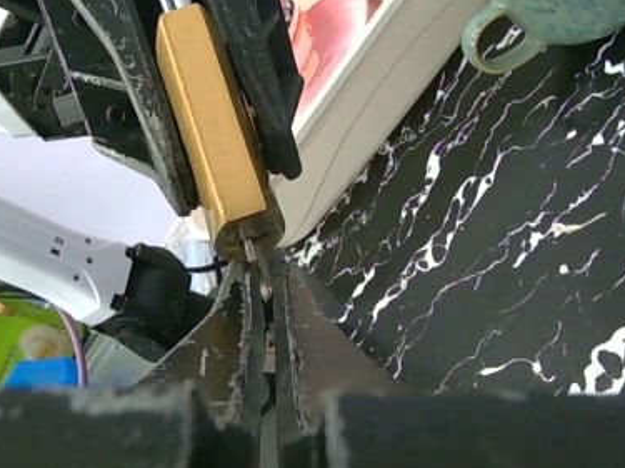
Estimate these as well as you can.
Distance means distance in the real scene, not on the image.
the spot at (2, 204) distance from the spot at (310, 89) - 302mm
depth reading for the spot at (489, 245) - 439mm
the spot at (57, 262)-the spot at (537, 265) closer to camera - the spot at (537, 265)
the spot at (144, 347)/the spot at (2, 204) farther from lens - the spot at (144, 347)
